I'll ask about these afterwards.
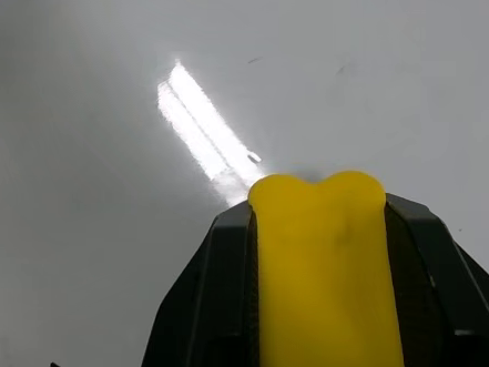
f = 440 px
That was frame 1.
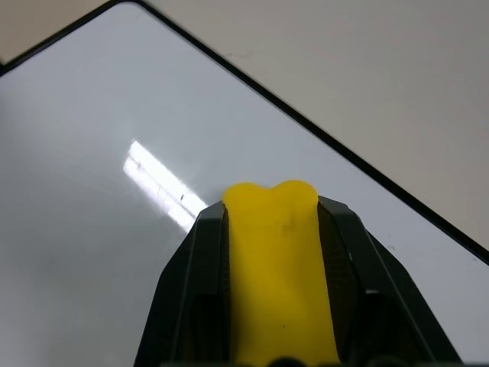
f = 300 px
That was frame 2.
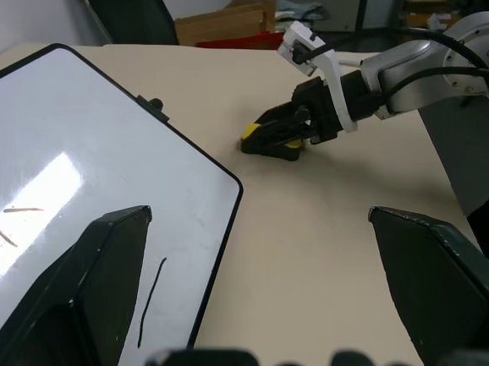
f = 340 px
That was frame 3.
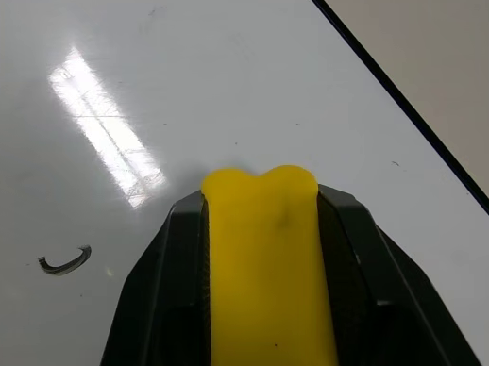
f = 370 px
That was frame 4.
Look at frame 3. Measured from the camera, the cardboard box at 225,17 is 45.7 inches away.
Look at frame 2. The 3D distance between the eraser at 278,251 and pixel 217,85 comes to 3.0 inches.
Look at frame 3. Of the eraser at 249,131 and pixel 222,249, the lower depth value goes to pixel 222,249.
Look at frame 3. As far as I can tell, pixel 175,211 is 9.8 inches from the camera.
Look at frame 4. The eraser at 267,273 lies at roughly 3.2 inches from the camera.
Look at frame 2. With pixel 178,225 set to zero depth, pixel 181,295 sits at -1.8 inches.
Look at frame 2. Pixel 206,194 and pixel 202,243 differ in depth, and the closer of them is pixel 202,243.
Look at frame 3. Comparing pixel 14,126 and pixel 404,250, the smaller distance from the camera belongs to pixel 404,250.
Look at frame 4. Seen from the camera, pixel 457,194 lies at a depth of 5.0 inches.
